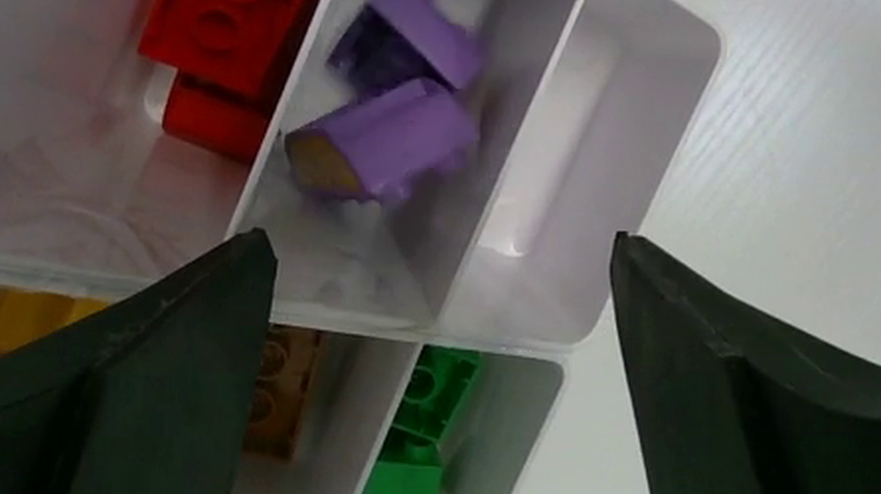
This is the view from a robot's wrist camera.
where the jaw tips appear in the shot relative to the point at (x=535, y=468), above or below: above
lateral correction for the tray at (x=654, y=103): right
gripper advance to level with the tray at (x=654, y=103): 7.3 cm
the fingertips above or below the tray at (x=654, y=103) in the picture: below
